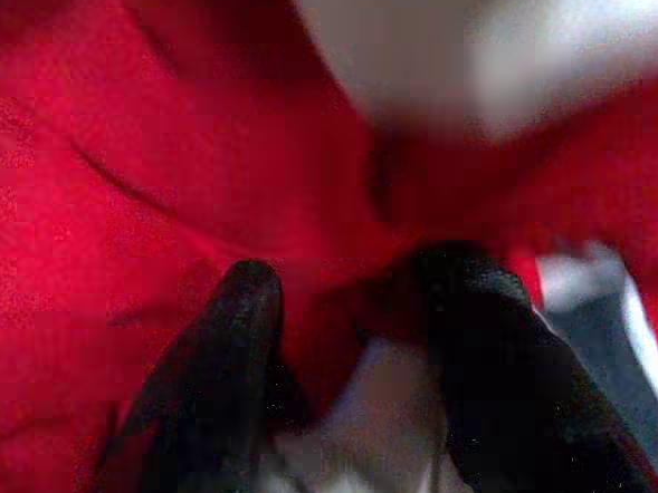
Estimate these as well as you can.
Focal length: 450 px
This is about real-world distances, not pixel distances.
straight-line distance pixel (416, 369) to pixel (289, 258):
33 millimeters
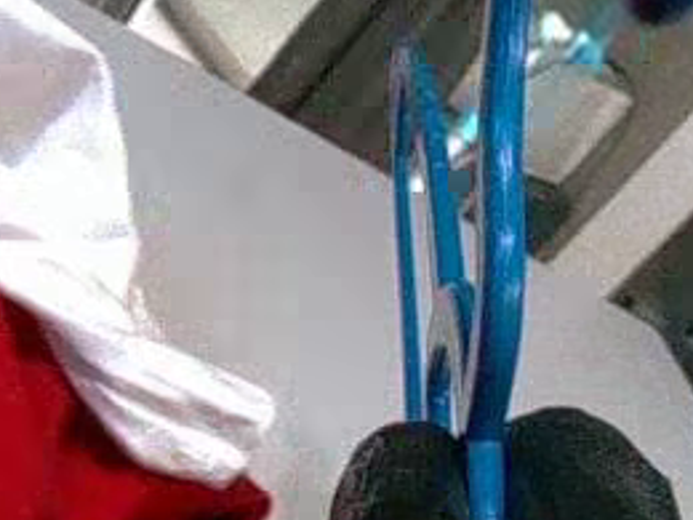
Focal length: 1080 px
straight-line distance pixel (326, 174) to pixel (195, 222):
163 millimeters
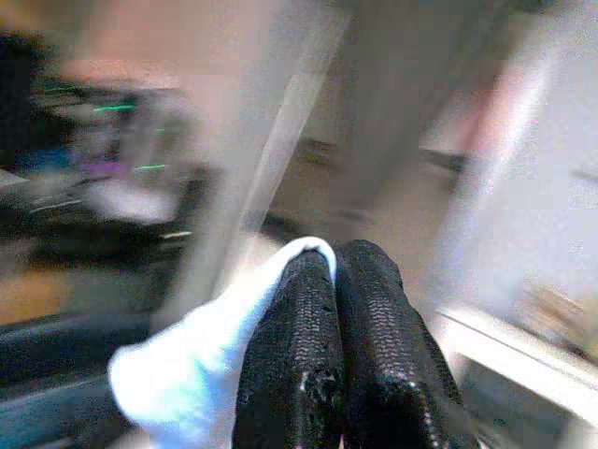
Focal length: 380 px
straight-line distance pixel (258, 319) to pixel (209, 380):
21 millimeters
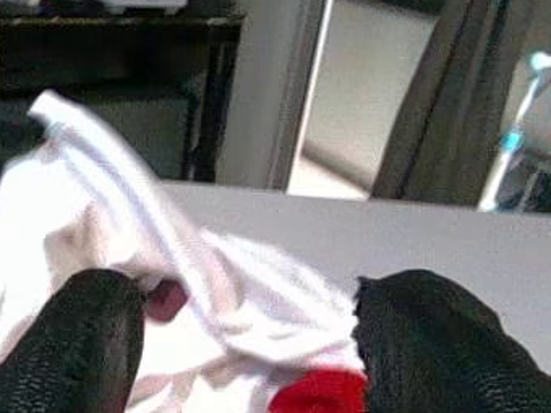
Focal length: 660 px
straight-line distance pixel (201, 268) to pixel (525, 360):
285 millimeters
